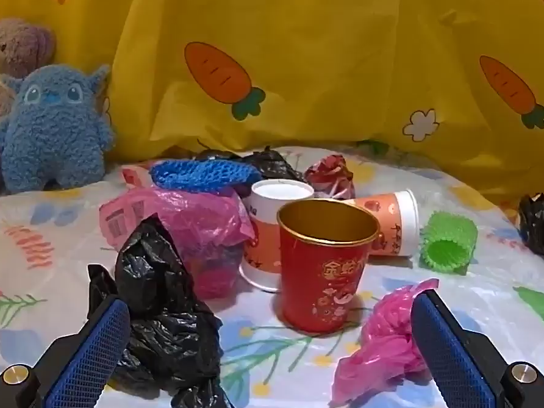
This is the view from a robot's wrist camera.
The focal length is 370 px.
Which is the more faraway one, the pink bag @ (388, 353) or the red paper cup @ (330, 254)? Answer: the red paper cup
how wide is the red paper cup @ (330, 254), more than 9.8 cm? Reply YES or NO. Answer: NO
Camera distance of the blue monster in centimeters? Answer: approx. 46.5 cm
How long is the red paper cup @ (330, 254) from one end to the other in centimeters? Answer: approx. 10.0 cm
